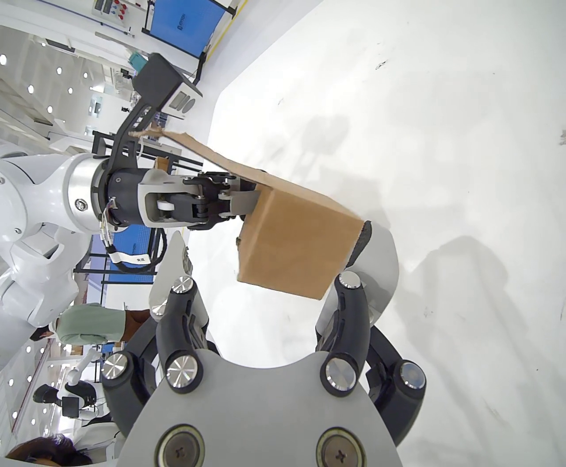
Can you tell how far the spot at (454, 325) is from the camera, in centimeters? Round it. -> Approx. 13 cm
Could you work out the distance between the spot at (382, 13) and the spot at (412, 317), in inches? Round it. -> Approx. 11 in
